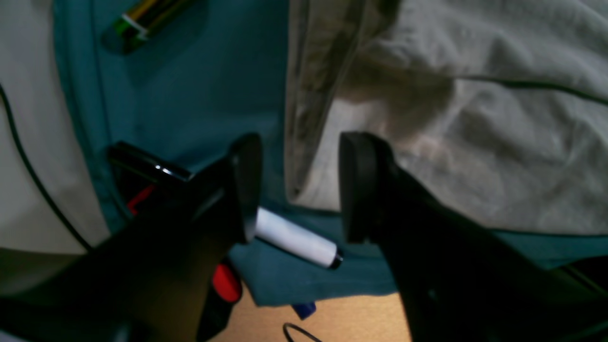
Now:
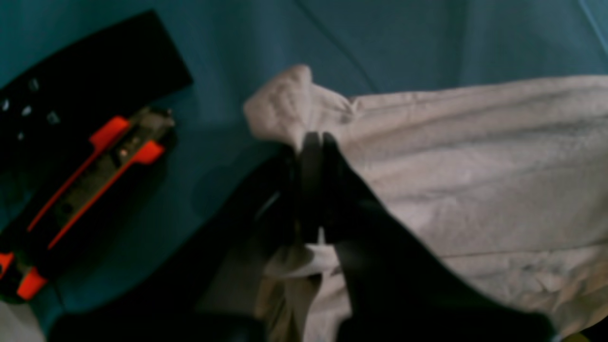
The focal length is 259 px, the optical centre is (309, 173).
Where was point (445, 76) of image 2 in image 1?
out of view
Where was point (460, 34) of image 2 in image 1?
out of view
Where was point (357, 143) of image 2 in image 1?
out of view
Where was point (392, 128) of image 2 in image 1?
out of view
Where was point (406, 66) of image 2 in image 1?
out of view
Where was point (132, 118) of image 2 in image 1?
out of view
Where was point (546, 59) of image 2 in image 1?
out of view
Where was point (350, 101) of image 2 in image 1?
out of view
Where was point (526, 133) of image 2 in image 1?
out of view
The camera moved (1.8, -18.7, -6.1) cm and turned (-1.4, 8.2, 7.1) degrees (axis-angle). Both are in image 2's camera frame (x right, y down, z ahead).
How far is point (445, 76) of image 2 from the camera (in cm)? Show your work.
Match in image 1: out of view, so can't triangulate
Depth ~ 17.3 cm
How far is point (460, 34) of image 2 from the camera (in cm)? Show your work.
Match in image 1: out of view, so can't triangulate
Depth ~ 17.0 cm
